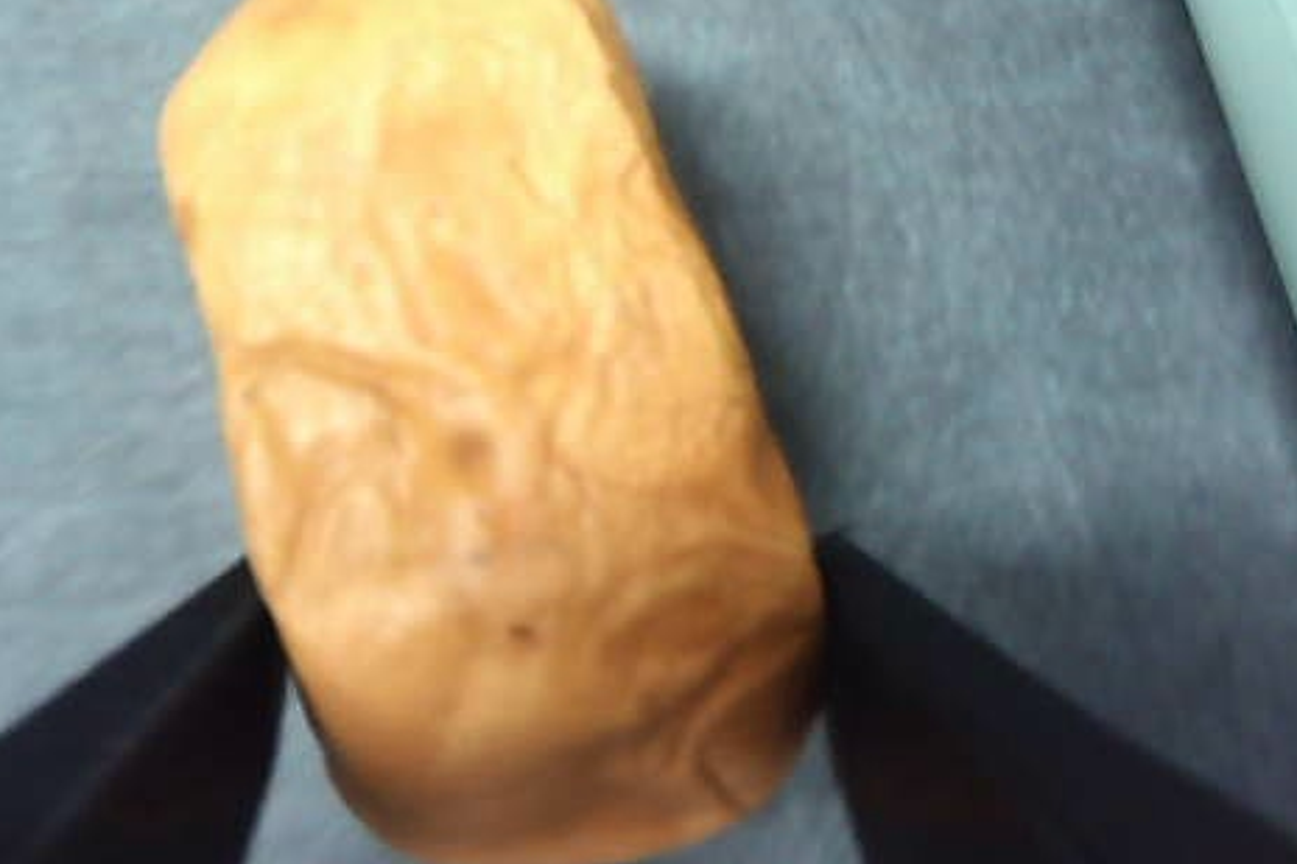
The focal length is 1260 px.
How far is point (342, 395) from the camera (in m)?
0.100
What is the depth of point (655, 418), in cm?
10.1
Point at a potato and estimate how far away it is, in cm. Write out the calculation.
Pixel: (484, 412)
Opposite edges: (236, 491), (730, 313)
Span in pixels = √((730 - 236)² + (491 - 313)²) = 525 px
Actual span ≈ 4.3 cm
Depth = focal length · actual span / span in pixels = 1260 · 4.3 / 525 = 10.3 cm
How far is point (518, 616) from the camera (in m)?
0.096
